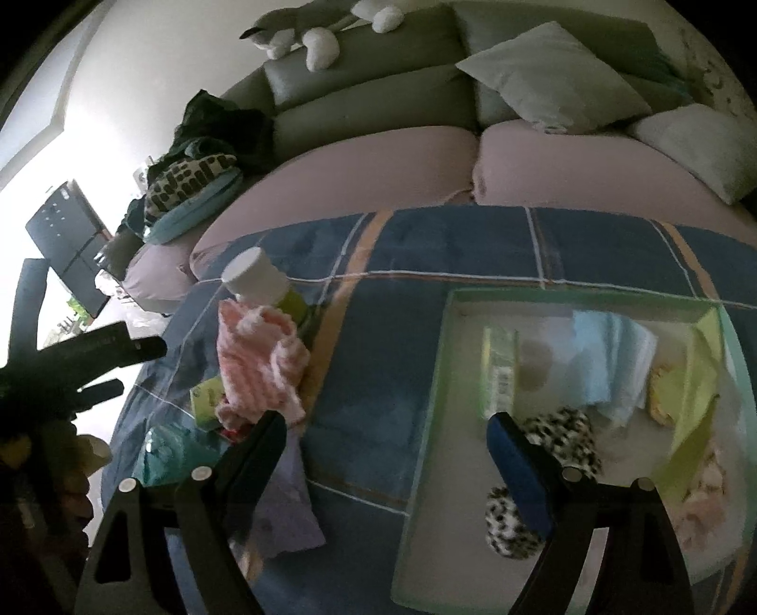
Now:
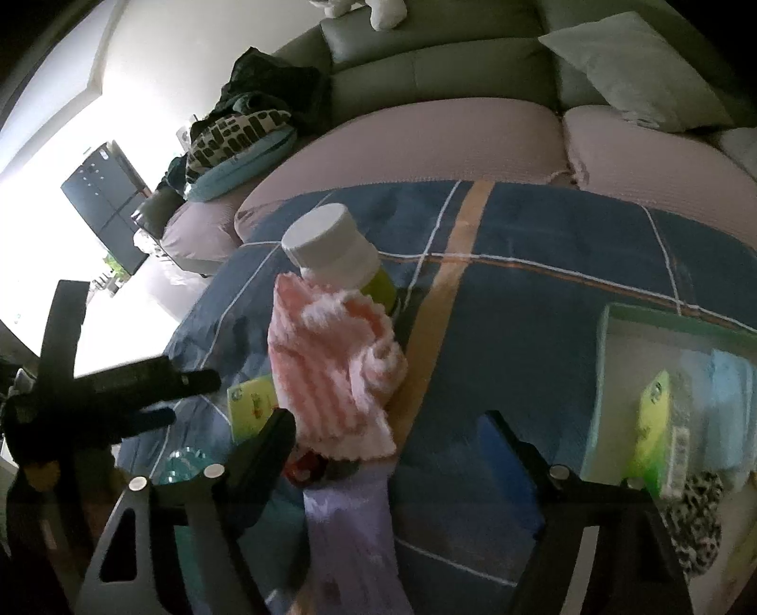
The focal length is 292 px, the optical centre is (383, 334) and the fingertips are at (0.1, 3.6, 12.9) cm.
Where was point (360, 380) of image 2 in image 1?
[277, 367]
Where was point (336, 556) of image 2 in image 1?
[268, 499]
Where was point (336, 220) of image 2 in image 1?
[254, 259]
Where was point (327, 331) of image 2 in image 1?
[254, 336]
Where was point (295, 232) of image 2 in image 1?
[229, 269]
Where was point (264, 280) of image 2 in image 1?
[215, 309]
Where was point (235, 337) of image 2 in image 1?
[195, 355]
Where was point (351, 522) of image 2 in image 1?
[276, 472]
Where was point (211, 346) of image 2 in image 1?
[177, 365]
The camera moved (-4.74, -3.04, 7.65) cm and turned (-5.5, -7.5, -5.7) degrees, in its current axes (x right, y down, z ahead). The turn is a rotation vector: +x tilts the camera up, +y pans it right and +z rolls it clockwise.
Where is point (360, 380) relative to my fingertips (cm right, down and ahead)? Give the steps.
In image 1: (277, 367)
Lens distortion: small
With the camera's turn undone = (277, 367) rotated by (5.5, 7.5, 5.7) degrees = (318, 330)
Disparity in y = 330 - 380 = -50 px
Pixels from centre = 330 - 334 = -4 px
Depth = (focal length * move down - pixels from centre * move ahead) / disparity = (292 * (-3.04) - (-4) * 7.65) / (-50) = (-887.68 - (-30.6)) / (-50) = -857.08 / (-50) = 17.1 cm
Right of the camera = (x - centre x) * depth / focal length = (360 - 383) * 17.1 / 292 = -1.3 cm
Down from the camera = (y - centre y) * depth / focal length = (380 - 334) * 17.1 / 292 = 2.7 cm
From the fingertips = (right, down, depth) - fingertips = (-1.3, 2.7, 17.1) - (0.1, 3.6, 12.9) = (-1.4, -0.9, 4.2) cm
Between the fingers? no
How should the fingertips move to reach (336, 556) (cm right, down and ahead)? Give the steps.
In image 1: (268, 499)
Lens distortion: too large to triangulate
Estimated depth ~ 13.3 cm
Right of the camera ~ -2.8 cm
Down from the camera ~ 13.0 cm
From the fingertips = (right, down, depth) - fingertips = (-2.8, 13.0, 13.3) - (0.1, 3.6, 12.9) = (-2.9, 9.4, 0.4) cm
Between the fingers? no
